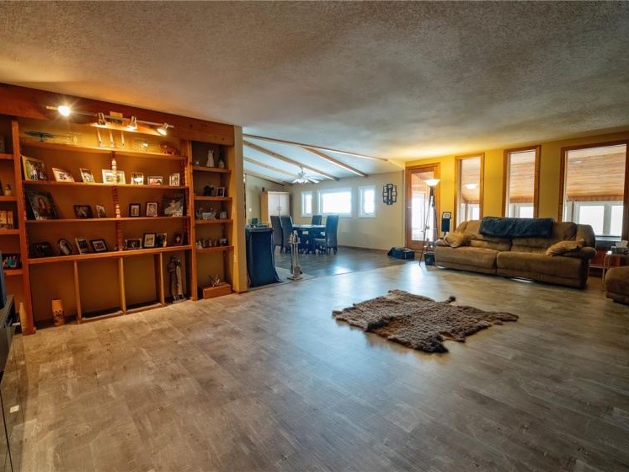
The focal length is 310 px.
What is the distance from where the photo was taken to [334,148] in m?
6.14

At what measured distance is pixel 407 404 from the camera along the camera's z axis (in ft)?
5.85

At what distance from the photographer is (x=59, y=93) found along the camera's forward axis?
3.07m

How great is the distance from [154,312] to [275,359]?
1977mm

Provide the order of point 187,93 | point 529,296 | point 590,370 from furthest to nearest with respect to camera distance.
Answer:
point 529,296 → point 187,93 → point 590,370

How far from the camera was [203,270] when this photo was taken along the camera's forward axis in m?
4.37

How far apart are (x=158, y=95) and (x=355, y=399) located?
3.21 m

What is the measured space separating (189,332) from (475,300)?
323 cm

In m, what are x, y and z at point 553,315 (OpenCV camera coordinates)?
(2.49, 0.83, 3.20)

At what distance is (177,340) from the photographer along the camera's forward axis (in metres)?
2.77

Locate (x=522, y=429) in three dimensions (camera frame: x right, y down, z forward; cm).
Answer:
(105, 97, 155)

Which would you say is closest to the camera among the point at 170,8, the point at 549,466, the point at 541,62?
the point at 549,466

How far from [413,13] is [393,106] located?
1772mm

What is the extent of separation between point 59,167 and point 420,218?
6966 millimetres

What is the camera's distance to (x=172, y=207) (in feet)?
13.0

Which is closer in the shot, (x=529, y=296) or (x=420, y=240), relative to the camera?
(x=529, y=296)

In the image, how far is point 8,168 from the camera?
304cm

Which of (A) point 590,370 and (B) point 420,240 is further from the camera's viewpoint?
(B) point 420,240

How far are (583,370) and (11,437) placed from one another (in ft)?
11.2

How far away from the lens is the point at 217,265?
178 inches

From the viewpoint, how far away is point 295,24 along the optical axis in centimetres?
195

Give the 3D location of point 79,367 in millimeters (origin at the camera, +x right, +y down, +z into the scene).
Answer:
(-1717, 959, 2344)
